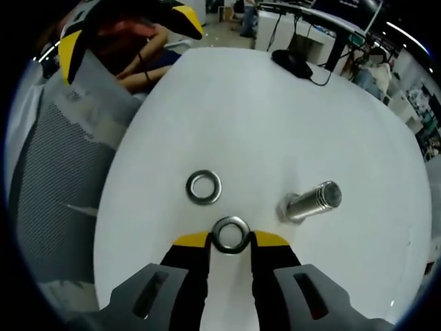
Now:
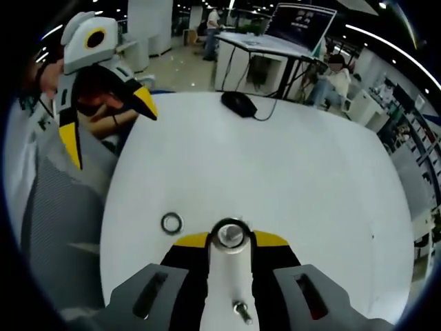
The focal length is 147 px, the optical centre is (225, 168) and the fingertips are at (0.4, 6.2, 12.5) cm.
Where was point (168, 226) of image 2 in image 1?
[196, 190]
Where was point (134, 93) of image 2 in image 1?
[173, 8]
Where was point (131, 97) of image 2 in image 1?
[171, 12]
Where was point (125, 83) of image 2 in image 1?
[162, 2]
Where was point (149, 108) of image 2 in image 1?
[193, 25]
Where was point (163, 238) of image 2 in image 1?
[186, 208]
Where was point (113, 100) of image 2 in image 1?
[143, 27]
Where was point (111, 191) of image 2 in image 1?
[124, 141]
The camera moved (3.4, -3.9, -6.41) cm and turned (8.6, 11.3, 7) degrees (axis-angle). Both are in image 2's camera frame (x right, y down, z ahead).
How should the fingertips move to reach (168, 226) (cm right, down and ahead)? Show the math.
In image 1: (196, 190)
Lens distortion: too large to triangulate
Depth by eye ≈ 19.6 cm
Right of the camera ≈ -8.7 cm
Down from the camera ≈ 8.7 cm
From the fingertips = (right, down, depth) - fingertips = (-8.7, 8.7, 19.6) - (0.4, 6.2, 12.5) = (-9.1, 2.5, 7.1) cm
Between the fingers? no
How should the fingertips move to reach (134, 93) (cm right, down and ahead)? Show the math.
In image 1: (173, 8)
Lens distortion: too large to triangulate
Depth by eye ≈ 14.2 cm
Right of the camera ≈ -11.8 cm
Down from the camera ≈ -9.6 cm
From the fingertips = (right, down, depth) - fingertips = (-11.8, -9.6, 14.2) - (0.4, 6.2, 12.5) = (-12.2, -15.8, 1.7) cm
Between the fingers? no
